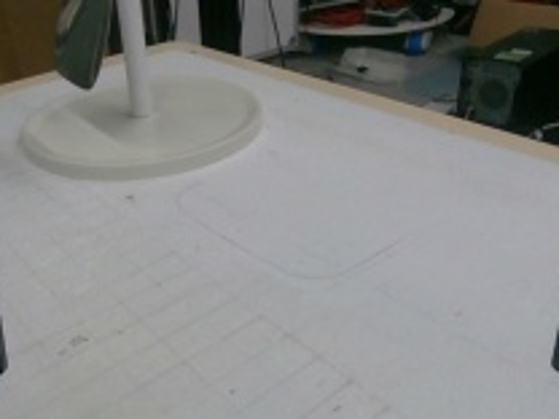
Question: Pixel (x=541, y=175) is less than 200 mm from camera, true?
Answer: No

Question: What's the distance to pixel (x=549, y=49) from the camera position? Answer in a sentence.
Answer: The camera is 1668 mm from pixel (x=549, y=49).

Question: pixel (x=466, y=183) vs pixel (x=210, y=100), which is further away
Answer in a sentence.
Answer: Pixel (x=210, y=100) is the farther one.

